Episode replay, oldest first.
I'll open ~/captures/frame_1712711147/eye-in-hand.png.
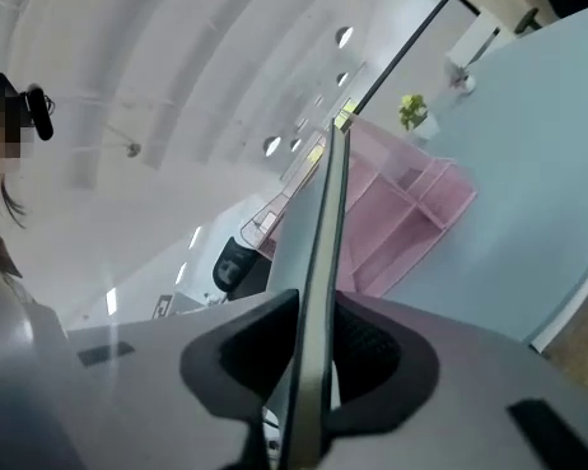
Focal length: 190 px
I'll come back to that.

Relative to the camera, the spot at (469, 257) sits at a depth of 207 mm.
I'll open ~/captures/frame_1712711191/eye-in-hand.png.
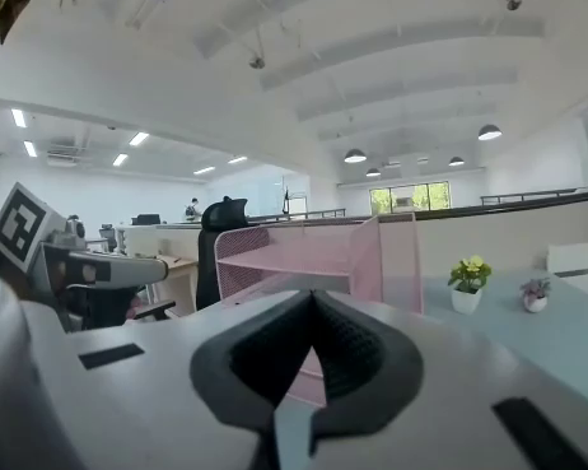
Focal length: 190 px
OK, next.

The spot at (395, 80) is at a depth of 2499 mm.
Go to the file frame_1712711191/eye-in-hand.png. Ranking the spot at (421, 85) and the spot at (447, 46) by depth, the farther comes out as the spot at (421, 85).
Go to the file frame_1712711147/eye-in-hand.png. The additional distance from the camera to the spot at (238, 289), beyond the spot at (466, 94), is 742 mm.
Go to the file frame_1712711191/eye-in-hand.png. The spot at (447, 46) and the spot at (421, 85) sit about 960 mm from each other.
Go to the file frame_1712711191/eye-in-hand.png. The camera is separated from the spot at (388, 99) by 2925 mm.
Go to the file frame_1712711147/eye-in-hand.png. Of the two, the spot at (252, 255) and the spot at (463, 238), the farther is the spot at (252, 255).
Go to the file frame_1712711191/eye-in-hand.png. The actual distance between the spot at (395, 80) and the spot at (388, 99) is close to 447 mm.
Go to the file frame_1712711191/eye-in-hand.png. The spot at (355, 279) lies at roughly 238 mm from the camera.
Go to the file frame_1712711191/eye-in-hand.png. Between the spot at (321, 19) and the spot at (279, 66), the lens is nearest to the spot at (321, 19).
